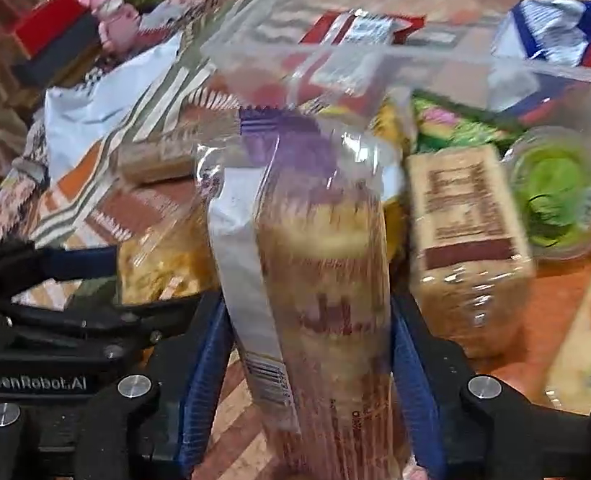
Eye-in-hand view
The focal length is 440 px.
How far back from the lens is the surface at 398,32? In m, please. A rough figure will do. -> Approximately 0.29 m
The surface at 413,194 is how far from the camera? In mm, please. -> Approximately 160 mm
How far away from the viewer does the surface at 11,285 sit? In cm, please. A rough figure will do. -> Approximately 19 cm
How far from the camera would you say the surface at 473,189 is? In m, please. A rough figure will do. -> Approximately 0.15 m
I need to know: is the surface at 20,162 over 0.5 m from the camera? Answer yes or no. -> Yes
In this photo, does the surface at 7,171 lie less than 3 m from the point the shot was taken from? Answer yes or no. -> Yes
